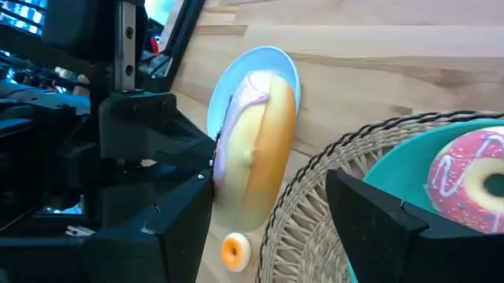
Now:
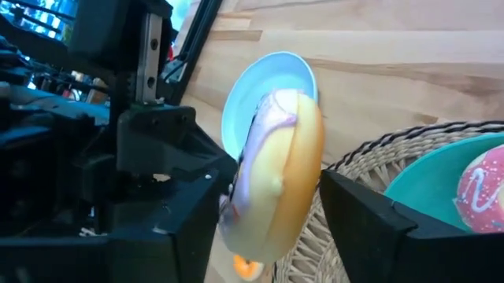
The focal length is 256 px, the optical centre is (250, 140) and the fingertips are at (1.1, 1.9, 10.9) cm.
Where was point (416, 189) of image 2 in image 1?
[392, 177]
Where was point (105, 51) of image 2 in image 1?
[80, 40]
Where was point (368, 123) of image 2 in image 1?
[348, 116]
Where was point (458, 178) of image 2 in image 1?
[429, 165]
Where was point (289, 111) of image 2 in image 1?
[261, 90]
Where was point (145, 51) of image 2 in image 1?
[120, 39]
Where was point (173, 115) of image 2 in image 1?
[154, 102]
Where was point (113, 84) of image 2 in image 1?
[91, 73]
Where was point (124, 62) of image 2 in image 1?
[102, 52]
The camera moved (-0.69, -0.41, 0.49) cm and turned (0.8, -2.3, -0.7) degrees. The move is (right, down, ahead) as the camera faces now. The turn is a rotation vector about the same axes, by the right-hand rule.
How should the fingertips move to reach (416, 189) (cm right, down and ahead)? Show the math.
Match in image 1: (392, 177)
Lens distortion: small, but the point shifts too little to triangulate reliably
Estimated depth ≈ 21.5 cm
Right of the camera ≈ 14.2 cm
Down from the camera ≈ 4.2 cm
Offset = (right, down, depth) - fingertips = (14.2, 4.2, 21.5) - (1.1, 1.9, 10.9) = (13.1, 2.3, 10.6) cm
Between the fingers? no
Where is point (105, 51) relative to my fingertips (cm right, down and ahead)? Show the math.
Match in image 1: (80, 40)
Lens distortion: small
With the camera's turn undone = (80, 40) rotated by (-0.8, 2.3, 0.7) degrees = (96, 45)
Parallax in x = 96 - 105 = -9 px, too small to triangulate
Estimated depth ≈ 12.1 cm
Right of the camera = (x - centre x) × depth / focal length = (105 - 250) × 12.1 / 256 = -6.9 cm
Down from the camera = (y - centre y) × depth / focal length = (51 - 140) × 12.1 / 256 = -4.2 cm
Offset = (right, down, depth) - fingertips = (-6.9, -4.2, 12.1) - (1.1, 1.9, 10.9) = (-8.0, -6.1, 1.2) cm
Between the fingers? no
